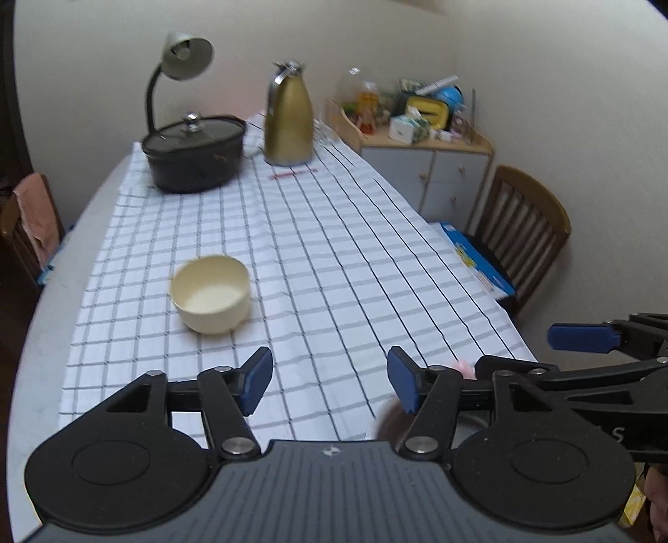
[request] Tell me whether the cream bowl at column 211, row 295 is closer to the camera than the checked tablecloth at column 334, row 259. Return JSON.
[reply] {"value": true}
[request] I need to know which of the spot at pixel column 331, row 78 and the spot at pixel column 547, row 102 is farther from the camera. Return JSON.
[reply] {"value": "spot at pixel column 331, row 78"}
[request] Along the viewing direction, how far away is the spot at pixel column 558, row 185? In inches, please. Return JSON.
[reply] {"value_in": 31.8}
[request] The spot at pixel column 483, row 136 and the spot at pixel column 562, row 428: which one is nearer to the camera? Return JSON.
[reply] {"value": "spot at pixel column 562, row 428"}
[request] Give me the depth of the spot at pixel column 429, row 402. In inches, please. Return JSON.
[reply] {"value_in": 3.0}
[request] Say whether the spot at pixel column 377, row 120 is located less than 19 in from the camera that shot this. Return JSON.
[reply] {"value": false}
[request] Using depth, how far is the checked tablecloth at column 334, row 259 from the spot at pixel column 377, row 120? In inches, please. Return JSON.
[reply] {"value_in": 30.4}
